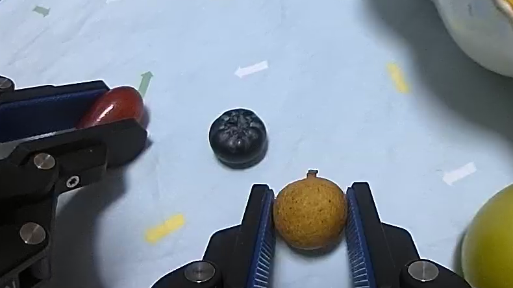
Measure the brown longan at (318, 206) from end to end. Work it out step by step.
True size: about 2.3 cm
Edge pixels: (285, 242), (338, 185)
Size in the image = sqrt((338 - 285)^2 + (242 - 185)^2) = 78 px
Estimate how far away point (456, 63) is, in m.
0.175
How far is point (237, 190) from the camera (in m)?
0.138
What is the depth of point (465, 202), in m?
0.134
